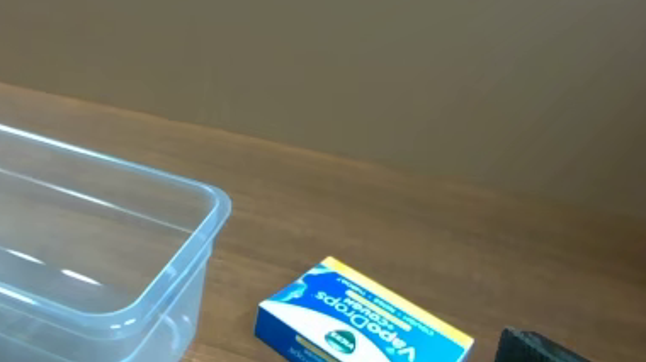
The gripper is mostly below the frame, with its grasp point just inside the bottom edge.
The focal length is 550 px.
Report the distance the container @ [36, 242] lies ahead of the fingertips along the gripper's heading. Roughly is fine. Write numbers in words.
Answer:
Twenty-six centimetres.
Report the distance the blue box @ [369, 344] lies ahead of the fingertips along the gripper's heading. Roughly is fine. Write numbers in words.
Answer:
Eighteen centimetres.
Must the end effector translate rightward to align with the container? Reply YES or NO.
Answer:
NO.
